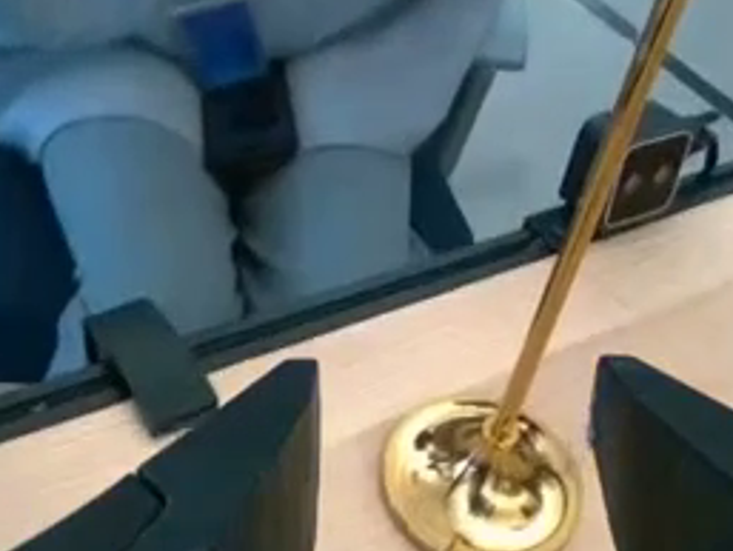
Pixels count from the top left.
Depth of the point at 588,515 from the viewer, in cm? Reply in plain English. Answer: The estimated depth of the point at 588,515 from the camera is 31.6 cm.
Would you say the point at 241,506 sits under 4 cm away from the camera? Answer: No.
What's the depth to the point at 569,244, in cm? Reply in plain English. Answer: The point at 569,244 lies at roughly 23.9 cm from the camera.
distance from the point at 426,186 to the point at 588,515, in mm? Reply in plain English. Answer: Going straight from the point at 426,186 to the point at 588,515 covers 569 mm.
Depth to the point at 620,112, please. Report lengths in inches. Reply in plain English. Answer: The point at 620,112 lies at roughly 8.3 in from the camera.
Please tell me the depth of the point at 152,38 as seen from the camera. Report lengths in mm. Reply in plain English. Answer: The z-distance from the camera to the point at 152,38 is 728 mm.
